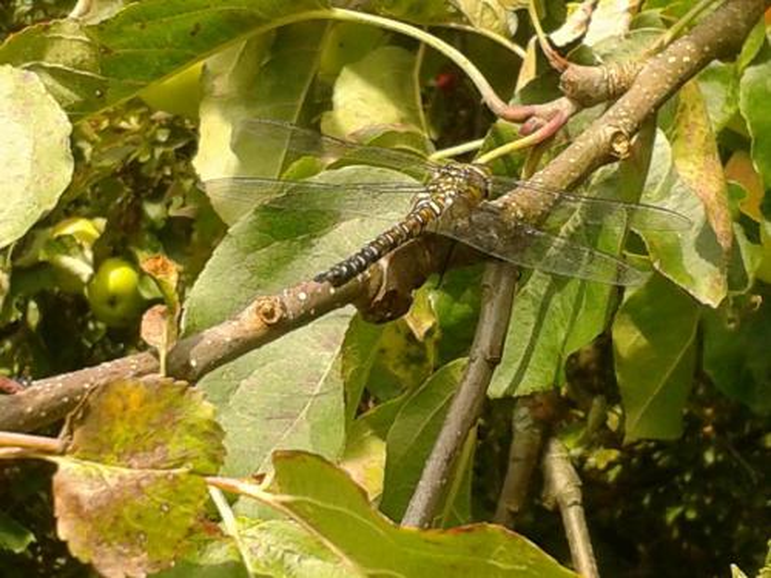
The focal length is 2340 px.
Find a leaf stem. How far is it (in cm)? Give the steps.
Position in the image: (429, 42)
Opposite edges: (301, 13), (521, 113)
Span in pixels = √((521 - 301)² + (113 - 13)²) = 242 px
Actual span ≈ 4.6 cm
Depth = focal length × actual span / span in pixels = 2340 × 4.6 / 242 = 44.5 cm
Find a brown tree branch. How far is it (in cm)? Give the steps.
Position in the image: (467, 392)
Opposite edges: (418, 524), (511, 265)
Span in pixels = √((511 - 418)² + (524 - 265)²) = 275 px
Actual span ≈ 4.4 cm
Depth = focal length × actual span / span in pixels = 2340 × 4.4 / 275 = 37.4 cm
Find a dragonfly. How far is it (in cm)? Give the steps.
Position in the image: (444, 207)
Opposite edges: (204, 184), (685, 225)
Span in pixels = √((685 - 204)² + (225 - 184)²) = 483 px
Actual span ≈ 9.1 cm
Depth = focal length × actual span / span in pixels = 2340 × 9.1 / 483 = 44.1 cm
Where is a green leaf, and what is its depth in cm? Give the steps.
Position in the image: (563, 298)
Opposite edges: (514, 393), (643, 147)
Span in pixels = √((643 - 514)² + (393 - 147)²) = 278 px
Actual span ≈ 5.3 cm
Depth = focal length × actual span / span in pixels = 2340 × 5.3 / 278 = 44.6 cm
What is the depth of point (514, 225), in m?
0.401
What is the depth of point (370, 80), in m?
0.508
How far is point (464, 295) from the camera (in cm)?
46.0
